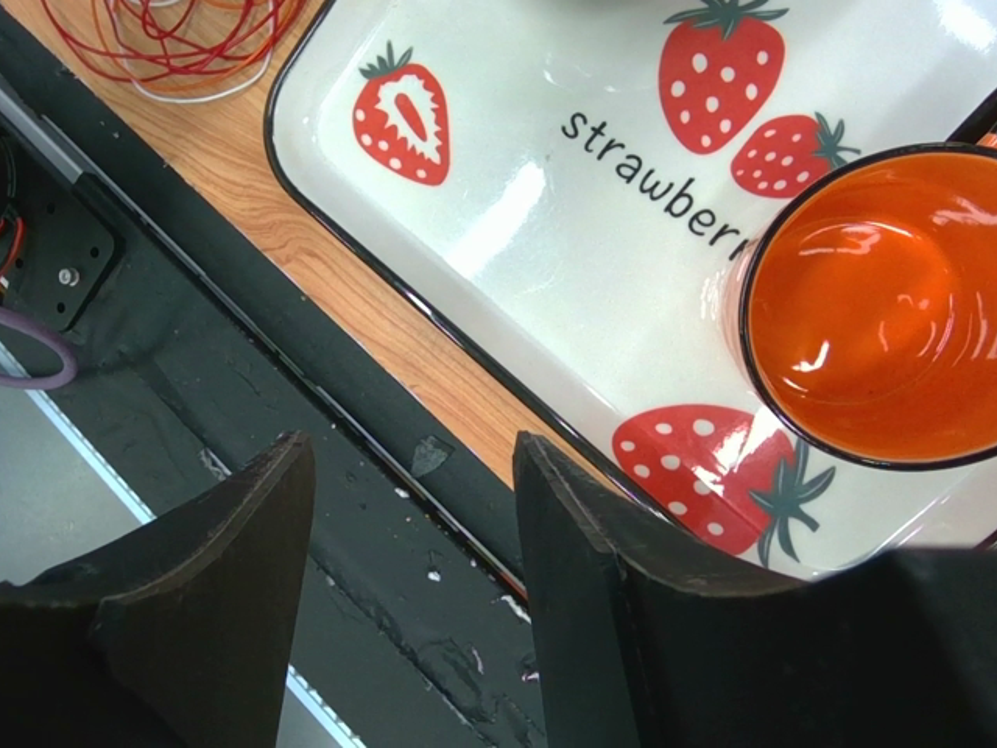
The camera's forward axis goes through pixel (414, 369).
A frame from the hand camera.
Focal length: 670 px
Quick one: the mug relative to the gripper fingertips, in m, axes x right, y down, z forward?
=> 0.185, -0.051, 0.098
